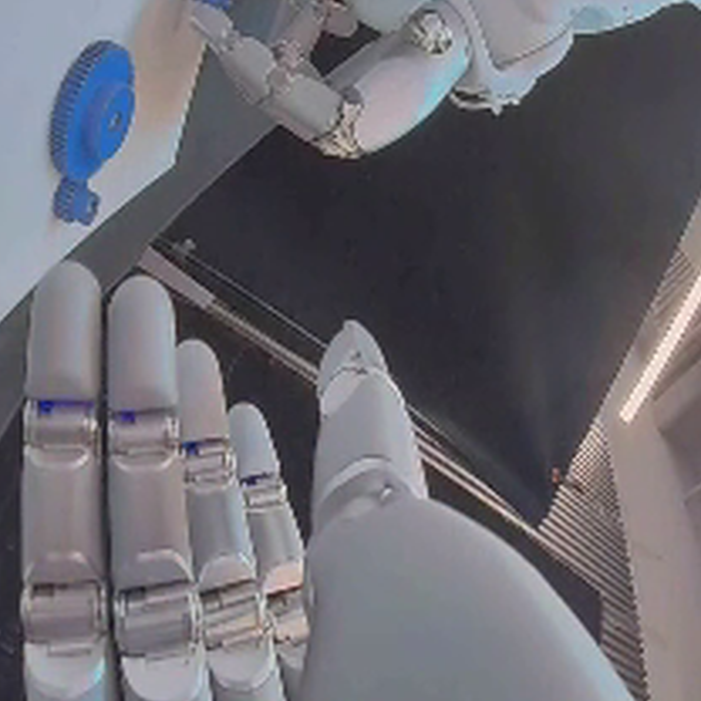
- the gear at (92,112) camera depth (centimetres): 21.0
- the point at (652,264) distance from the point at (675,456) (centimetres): 234.9
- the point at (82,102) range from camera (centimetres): 20.2
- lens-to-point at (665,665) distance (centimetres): 135.1
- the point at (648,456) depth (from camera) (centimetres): 234.1
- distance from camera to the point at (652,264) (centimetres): 100.3
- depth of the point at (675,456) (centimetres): 264.6
